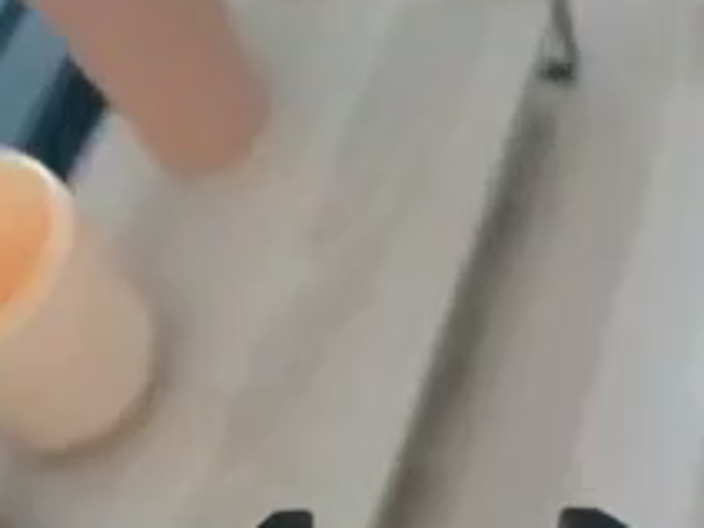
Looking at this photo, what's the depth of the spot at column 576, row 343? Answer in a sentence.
From the viewpoint of this photo, the spot at column 576, row 343 is 43.3 cm away.

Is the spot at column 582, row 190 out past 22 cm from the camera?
yes

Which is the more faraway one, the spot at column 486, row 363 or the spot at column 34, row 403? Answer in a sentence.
Of the pair the spot at column 486, row 363 and the spot at column 34, row 403, the one farther out is the spot at column 486, row 363.

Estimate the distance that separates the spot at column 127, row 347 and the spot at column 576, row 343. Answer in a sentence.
The spot at column 576, row 343 lies at a distance from the spot at column 127, row 347 of about 17.7 cm.

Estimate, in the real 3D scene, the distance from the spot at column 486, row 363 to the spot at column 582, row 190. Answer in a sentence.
The spot at column 486, row 363 and the spot at column 582, row 190 are 9.2 cm apart.

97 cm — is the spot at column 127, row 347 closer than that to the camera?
yes

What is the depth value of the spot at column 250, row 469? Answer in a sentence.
The photo places the spot at column 250, row 469 at a depth of 38.8 cm.

